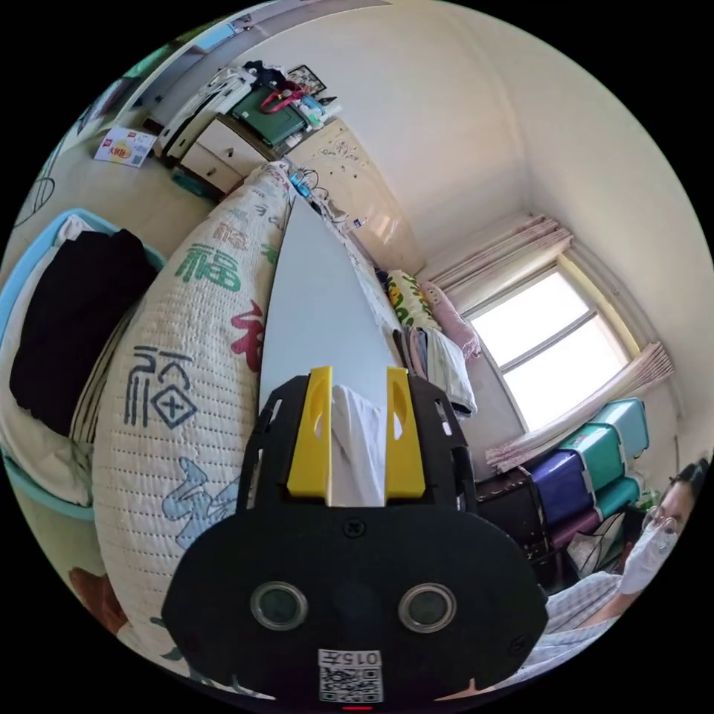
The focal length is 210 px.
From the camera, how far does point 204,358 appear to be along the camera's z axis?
0.520 feet

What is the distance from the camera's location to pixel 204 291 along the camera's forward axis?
0.632 feet

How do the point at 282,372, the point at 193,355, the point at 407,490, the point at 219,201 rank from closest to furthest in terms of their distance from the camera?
the point at 407,490 → the point at 193,355 → the point at 282,372 → the point at 219,201

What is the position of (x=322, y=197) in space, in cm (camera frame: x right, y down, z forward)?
(-25.7, -112.4, 113.3)

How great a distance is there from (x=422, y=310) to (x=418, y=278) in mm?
1089

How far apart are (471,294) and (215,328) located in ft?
7.689

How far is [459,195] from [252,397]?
2.744 meters

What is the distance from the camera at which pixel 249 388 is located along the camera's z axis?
0.622 ft

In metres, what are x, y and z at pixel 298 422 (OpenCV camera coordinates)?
(-0.026, 0.025, 0.083)

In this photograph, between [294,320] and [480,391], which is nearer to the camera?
[294,320]

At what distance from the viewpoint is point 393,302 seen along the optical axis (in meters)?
1.673

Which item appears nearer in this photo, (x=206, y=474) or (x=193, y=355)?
(x=206, y=474)

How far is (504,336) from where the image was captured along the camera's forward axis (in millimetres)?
1931

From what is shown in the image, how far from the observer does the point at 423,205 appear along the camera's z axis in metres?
1.813

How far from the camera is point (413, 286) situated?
69.44 inches

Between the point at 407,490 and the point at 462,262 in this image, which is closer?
the point at 407,490

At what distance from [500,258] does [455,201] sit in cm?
82.1

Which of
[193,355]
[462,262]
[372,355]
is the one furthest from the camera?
[462,262]

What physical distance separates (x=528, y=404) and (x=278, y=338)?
2175 mm

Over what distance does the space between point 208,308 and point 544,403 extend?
2320 mm

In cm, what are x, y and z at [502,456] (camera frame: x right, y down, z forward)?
(112.3, 73.2, 132.4)

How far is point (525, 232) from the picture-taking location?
5.527 feet

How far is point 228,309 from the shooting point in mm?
212
